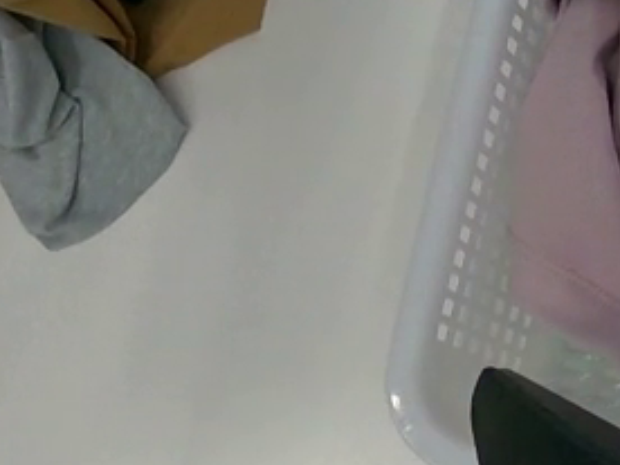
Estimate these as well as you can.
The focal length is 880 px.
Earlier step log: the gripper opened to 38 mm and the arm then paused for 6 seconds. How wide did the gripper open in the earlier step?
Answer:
The gripper opened to 38 mm.
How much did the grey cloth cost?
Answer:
I can't tell the price of the grey cloth from a photo.
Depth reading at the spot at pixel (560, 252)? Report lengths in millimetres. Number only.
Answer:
352
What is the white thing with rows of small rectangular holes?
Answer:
It is a plastic basket.
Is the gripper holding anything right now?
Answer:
No held object is visible, though only a dark part of the gripper shows at the lower right edge.
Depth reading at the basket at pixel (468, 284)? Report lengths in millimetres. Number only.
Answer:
373
